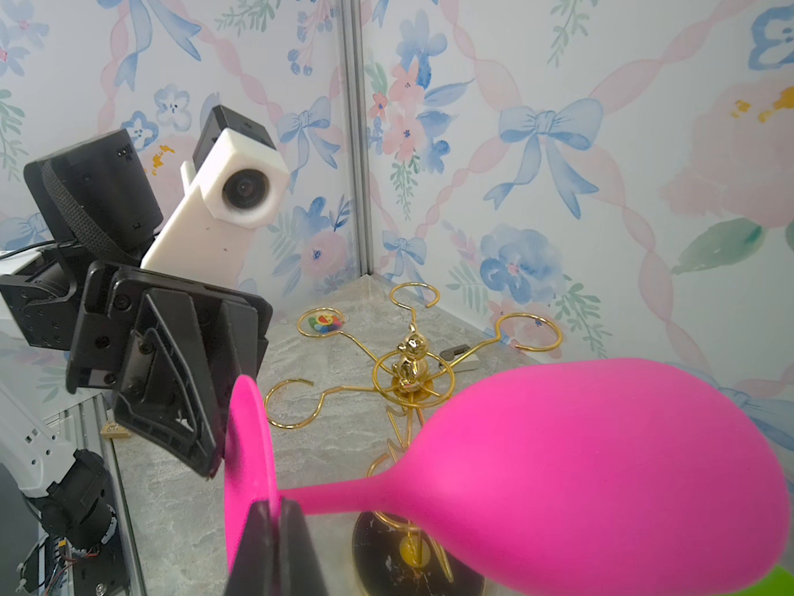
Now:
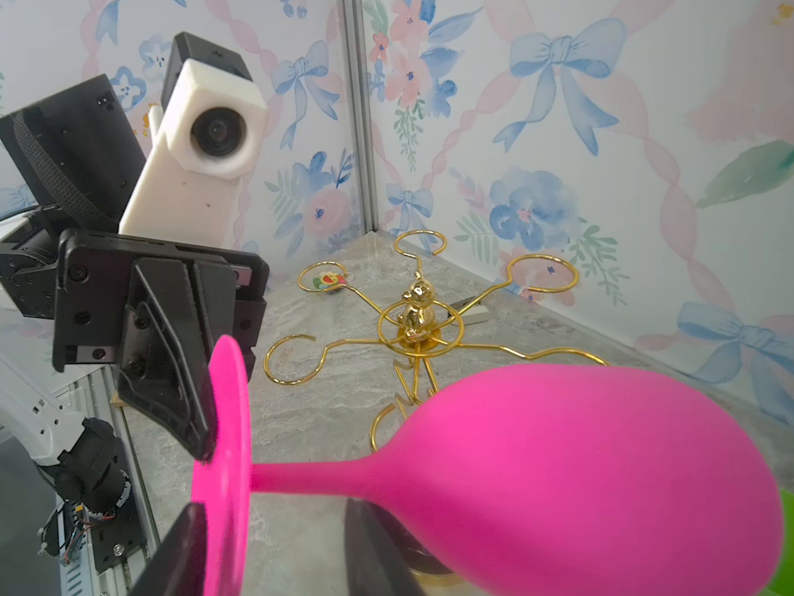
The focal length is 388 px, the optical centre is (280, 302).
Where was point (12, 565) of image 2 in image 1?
out of view
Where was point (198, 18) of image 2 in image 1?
[212, 72]
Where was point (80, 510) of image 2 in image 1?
[63, 545]
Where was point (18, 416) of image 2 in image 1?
[10, 445]
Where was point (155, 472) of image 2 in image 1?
[143, 508]
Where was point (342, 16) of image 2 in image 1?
[345, 76]
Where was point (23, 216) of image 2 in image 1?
[36, 250]
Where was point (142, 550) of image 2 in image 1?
[125, 591]
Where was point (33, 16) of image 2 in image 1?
[57, 62]
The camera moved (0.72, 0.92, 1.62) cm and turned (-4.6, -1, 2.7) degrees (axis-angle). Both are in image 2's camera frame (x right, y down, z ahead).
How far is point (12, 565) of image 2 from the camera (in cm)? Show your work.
Same point in image 1: out of view, so can't triangulate
Estimated depth ≈ 55.7 cm
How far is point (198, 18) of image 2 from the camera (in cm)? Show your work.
Same point in image 1: (212, 72)
Lens distortion: small, but non-square pixels can throw off triangulation
Estimated depth ≈ 64.9 cm
